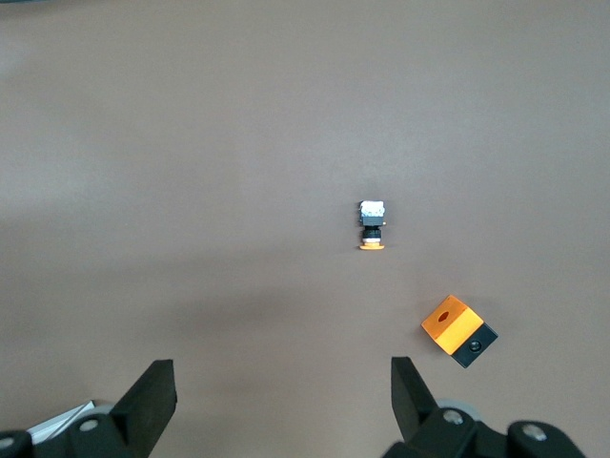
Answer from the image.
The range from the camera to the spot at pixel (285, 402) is 63.6 centimetres.
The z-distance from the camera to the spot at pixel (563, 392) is 62.0 centimetres.
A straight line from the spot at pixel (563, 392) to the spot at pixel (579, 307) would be 14.9 centimetres long.
